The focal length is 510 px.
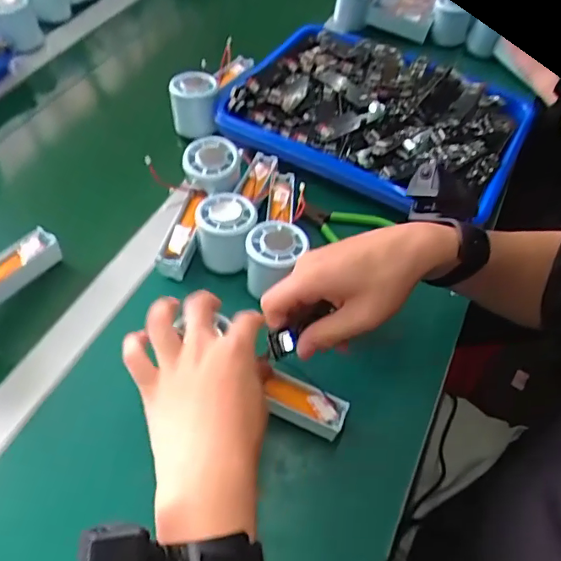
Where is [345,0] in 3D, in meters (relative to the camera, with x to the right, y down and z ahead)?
(0.099, -0.422, 0.767)

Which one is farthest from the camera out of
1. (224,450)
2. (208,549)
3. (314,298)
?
(314,298)

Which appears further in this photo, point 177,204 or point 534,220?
point 534,220

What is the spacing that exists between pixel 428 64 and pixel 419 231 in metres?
0.391

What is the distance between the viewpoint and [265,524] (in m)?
0.389

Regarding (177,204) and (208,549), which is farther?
(177,204)

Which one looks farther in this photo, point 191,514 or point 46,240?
point 46,240

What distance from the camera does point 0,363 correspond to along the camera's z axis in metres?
0.513

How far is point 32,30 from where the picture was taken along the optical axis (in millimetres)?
716

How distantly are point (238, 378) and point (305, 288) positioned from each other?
0.271 ft

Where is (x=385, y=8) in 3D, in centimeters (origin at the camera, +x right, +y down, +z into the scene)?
(17.2, -44.5, 83.2)

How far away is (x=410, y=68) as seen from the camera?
2.209ft

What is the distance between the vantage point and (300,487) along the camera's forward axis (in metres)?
0.404

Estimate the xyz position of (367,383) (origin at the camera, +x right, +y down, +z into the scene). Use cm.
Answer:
(8.0, 9.3, 46.3)

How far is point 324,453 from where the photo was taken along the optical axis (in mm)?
416

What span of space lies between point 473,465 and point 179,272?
14.30 inches

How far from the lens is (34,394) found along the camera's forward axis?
444 mm

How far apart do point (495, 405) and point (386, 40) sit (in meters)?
0.996

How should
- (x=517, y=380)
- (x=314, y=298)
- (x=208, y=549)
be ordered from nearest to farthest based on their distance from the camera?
(x=208, y=549) < (x=314, y=298) < (x=517, y=380)

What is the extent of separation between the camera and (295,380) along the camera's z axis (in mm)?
410

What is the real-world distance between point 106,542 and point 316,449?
0.200 m

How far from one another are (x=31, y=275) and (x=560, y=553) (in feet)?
1.539

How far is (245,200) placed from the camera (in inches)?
19.16
